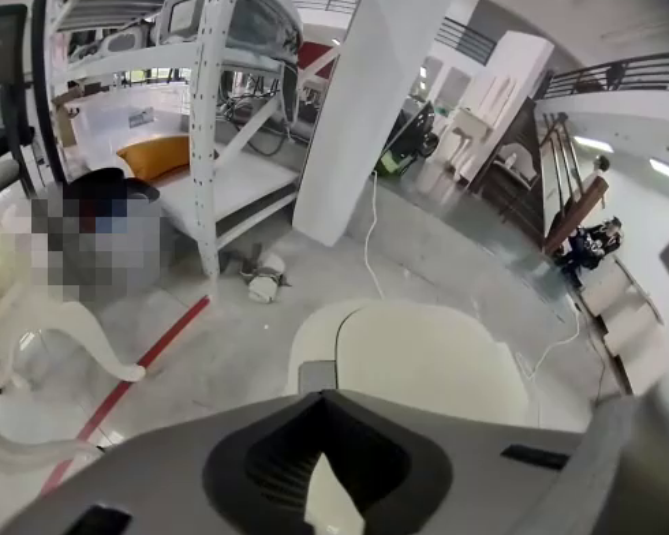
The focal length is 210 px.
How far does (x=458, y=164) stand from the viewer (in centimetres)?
223.6

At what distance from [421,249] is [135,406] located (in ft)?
3.561

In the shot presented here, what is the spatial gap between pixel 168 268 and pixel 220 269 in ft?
0.541

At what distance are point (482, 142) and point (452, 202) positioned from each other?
145.1 cm

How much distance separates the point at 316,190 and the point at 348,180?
0.126m

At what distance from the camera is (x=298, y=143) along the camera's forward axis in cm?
82.8

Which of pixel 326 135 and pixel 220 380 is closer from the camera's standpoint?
pixel 220 380

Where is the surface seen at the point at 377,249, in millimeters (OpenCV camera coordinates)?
(201, -88, 965)

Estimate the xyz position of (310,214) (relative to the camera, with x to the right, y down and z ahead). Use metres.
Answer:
(-0.093, -0.212, 0.818)

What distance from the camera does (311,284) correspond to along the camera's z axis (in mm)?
691

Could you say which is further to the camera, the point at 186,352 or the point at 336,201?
the point at 336,201

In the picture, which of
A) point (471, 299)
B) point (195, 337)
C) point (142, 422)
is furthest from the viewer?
point (471, 299)

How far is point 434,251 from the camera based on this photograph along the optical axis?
0.871 meters

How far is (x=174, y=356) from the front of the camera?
14.65 inches

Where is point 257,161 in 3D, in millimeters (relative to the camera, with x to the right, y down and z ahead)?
(-338, -488, 855)

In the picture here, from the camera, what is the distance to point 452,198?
124.7 centimetres

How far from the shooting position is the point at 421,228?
84.1cm

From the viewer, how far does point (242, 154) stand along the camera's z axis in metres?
0.863

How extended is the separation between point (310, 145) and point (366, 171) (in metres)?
0.217

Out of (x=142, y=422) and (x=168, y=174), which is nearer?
(x=142, y=422)

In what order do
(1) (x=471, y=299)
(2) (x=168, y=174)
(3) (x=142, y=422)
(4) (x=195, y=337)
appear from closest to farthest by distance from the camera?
(3) (x=142, y=422) → (4) (x=195, y=337) → (2) (x=168, y=174) → (1) (x=471, y=299)

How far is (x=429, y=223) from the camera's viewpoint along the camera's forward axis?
816mm

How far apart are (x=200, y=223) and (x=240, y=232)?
0.165m
